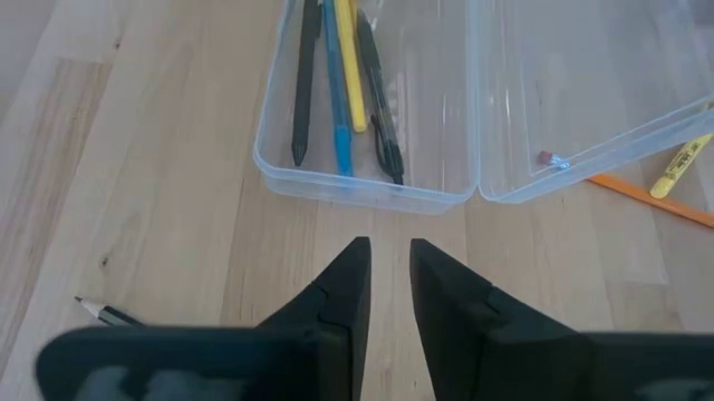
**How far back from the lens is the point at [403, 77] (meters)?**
0.265 m

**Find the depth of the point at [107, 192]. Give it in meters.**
0.206 m

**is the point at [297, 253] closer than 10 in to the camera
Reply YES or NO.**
YES

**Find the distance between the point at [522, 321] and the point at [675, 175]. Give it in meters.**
0.281 m

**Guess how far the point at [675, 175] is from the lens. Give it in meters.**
0.256 m

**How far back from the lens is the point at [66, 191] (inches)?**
8.0 in

